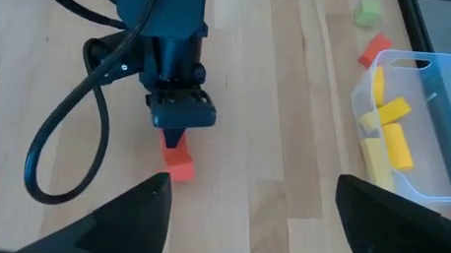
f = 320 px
Let me know the depth of the yellow block at <401, 158>. In inches, please. Number only.
Answer:
16.4
Is the yellow block at <401, 158> positioned to the left or right of the gripper in this frame?
Answer:
right
